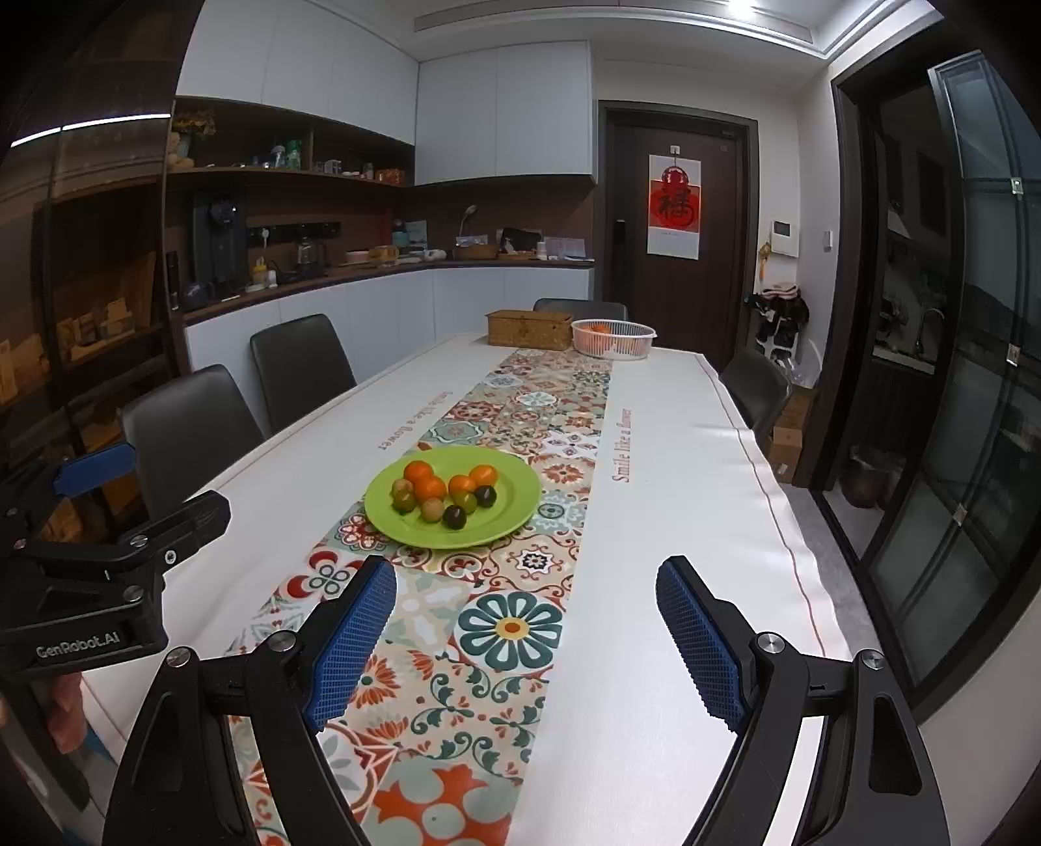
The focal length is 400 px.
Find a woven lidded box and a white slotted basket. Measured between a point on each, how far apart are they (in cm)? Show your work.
Woven lidded box: pixel (531, 329), depth ~ 119.3 cm
White slotted basket: pixel (615, 339), depth ~ 108.0 cm
Gap across the image ~ 24.3 cm
Depth gap = 119.3 - 108.0 = 11.3 cm
Distance = sqrt(gap across the image**2 + depth gap**2) = sqrt(24.3**2 + 11.3**2) = 26.8 cm
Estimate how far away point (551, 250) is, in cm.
215.9
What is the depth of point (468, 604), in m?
0.355
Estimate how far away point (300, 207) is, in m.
1.475
